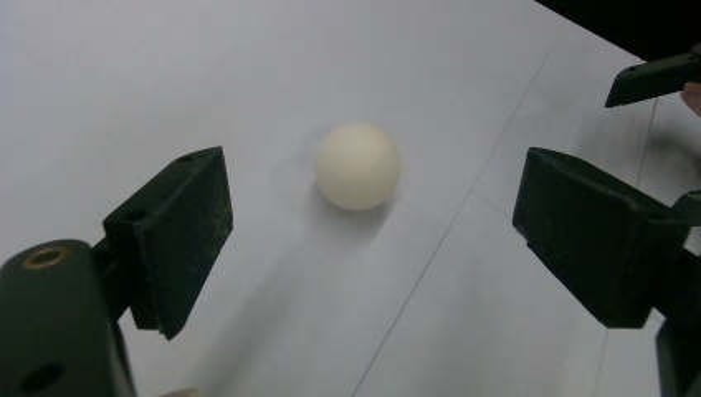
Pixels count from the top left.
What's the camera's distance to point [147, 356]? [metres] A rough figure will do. roughly 0.13 m
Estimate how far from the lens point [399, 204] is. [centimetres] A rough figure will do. roughly 19 cm
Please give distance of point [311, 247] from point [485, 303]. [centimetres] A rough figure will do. roughly 9 cm
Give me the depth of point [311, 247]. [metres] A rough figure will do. roughly 0.16 m
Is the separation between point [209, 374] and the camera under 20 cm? yes
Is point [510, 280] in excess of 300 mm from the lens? no
